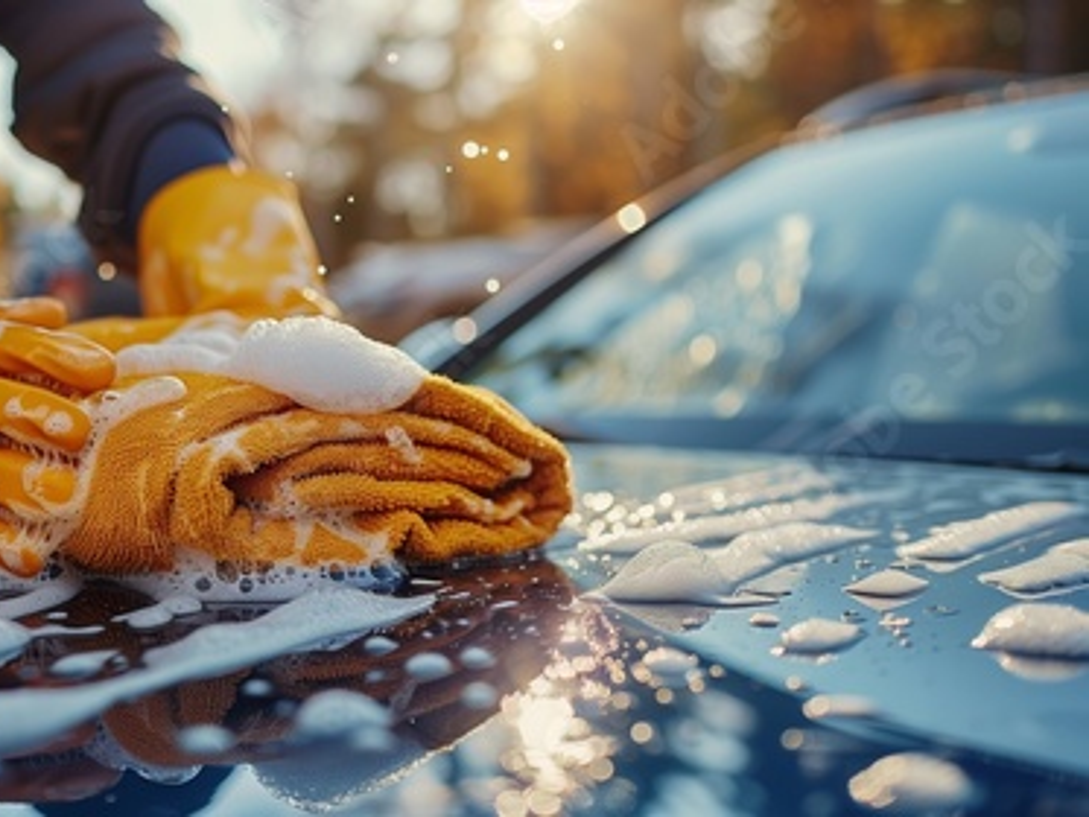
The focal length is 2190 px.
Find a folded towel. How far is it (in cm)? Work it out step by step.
Position in the image: (308, 459)
Opposite edges: (97, 453), (564, 465)
Apparent size = sqrt((564 - 97)**2 + (465 - 453)**2) = 467 px
Real size ~ 22.0 cm
Depth = focal length * real size / apparent size = 2190 * 22.0 / 467 = 103.2 cm
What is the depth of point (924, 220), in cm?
144.8
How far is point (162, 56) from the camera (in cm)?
143.1
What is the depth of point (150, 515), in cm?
100.4
